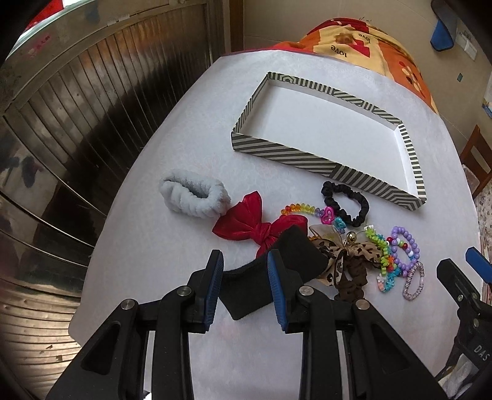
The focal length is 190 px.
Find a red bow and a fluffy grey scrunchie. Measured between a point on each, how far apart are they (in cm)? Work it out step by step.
Red bow: at (241, 222), depth ≈ 20.9 cm
Fluffy grey scrunchie: at (190, 193), depth ≈ 19.2 cm
Offset in the image plane ≈ 6.2 cm
Depth offset = 20.9 - 19.2 = 1.7 cm
Total distance = √(offset in the image plane² + depth offset²) = √(6.2² + 1.7²) = 6.4 cm
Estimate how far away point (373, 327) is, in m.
0.051
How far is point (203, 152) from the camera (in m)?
0.269
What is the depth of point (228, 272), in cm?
18.1
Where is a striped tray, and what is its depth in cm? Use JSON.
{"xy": [243, 143], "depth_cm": 25.1}
